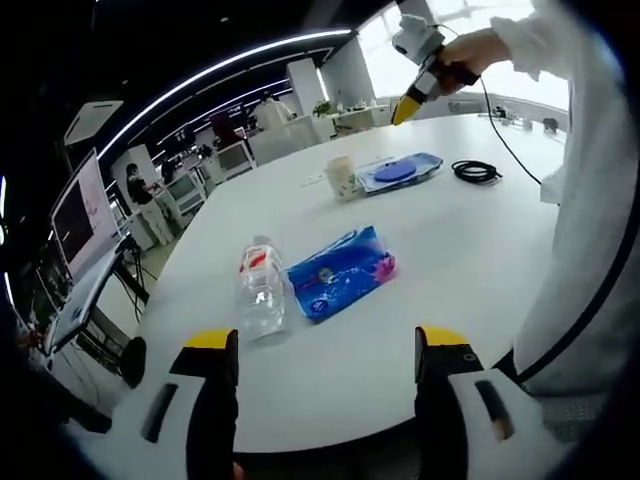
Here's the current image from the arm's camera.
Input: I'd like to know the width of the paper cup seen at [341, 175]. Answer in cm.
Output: 5.1 centimetres
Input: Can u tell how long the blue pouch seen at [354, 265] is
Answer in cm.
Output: 12.9 centimetres
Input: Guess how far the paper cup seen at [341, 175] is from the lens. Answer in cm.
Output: 40.6 centimetres
